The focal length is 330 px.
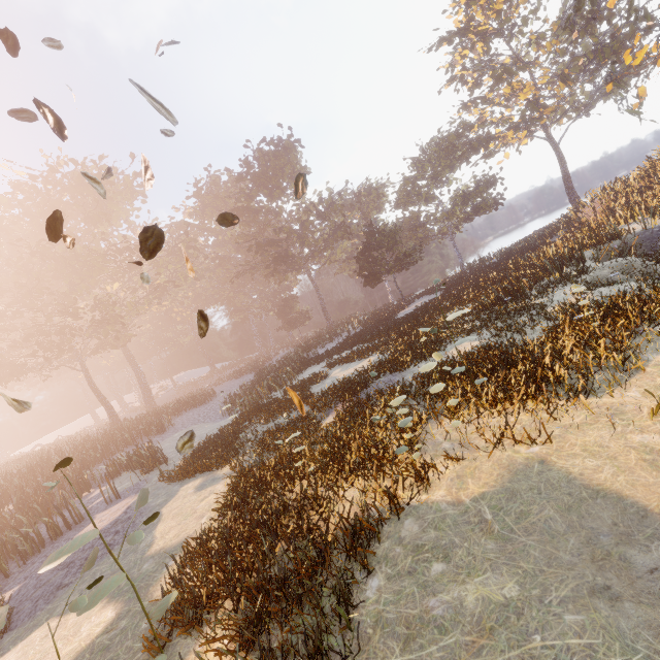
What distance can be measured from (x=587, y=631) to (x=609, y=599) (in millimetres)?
420

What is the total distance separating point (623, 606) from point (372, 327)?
25099 millimetres

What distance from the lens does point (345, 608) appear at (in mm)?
3900

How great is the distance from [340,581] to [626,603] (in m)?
3.00

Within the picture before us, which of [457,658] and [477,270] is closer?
[457,658]

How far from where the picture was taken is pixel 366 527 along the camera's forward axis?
17.3ft

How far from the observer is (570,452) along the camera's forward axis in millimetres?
4984

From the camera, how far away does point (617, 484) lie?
13.8ft

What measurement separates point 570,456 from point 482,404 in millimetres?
1982

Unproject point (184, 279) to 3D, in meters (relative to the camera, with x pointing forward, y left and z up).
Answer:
(47.94, 21.20, 7.27)

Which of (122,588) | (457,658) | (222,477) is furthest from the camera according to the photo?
(222,477)

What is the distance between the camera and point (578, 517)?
403cm

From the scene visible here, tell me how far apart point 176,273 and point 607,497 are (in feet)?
173

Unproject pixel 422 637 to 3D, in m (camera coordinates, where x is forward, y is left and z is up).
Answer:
(3.42, -0.96, -3.19)

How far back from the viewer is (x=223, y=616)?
4844mm

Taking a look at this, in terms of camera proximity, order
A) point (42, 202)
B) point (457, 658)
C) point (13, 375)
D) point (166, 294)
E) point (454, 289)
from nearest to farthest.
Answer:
point (457, 658) → point (454, 289) → point (13, 375) → point (42, 202) → point (166, 294)

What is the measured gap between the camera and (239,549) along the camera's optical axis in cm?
593

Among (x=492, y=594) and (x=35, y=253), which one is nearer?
(x=492, y=594)

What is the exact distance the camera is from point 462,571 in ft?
12.9

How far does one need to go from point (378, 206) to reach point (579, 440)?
53.6m

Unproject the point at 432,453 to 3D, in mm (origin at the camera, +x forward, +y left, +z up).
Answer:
(6391, -1987, -2386)

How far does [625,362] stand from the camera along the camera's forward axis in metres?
6.41

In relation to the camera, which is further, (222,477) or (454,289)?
(454,289)
